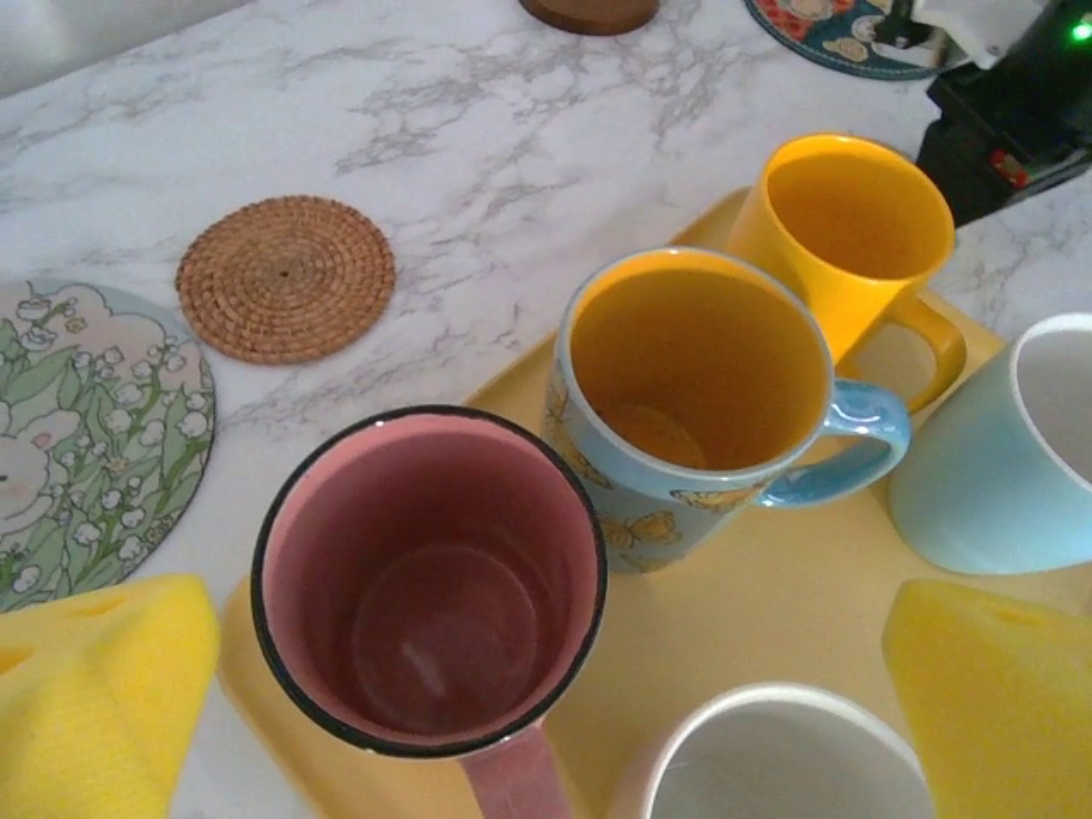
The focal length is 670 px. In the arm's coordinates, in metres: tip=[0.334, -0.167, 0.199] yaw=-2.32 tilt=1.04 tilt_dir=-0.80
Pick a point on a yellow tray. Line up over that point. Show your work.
Yellow tray: pixel (751, 598)
Spot straight below the gripper: (520, 684)
Error right in the image ≈ 0.103 m
Error up in the image ≈ 0.049 m
Image right, in the arm's axes = (cos(yaw), sin(yaw)) = (cos(-2.32), sin(-2.32)) = (-0.681, -0.732)
Image up, in the arm's axes = (-sin(yaw), cos(yaw)) = (0.732, -0.681)
Move = error right * image right + error up * image up = 0.103 * (-0.681, -0.732) + 0.049 * (0.732, -0.681) = (-0.034, -0.109) m
Goal = tip + move = (0.334, -0.167) + (-0.034, -0.109) = (0.300, -0.276) m
Distance to move = sqrt((-0.034)^2 + (-0.109)^2) = 0.114 m
Lined up to begin with (within 0.02 m)? 0.114 >= 0.02, so no
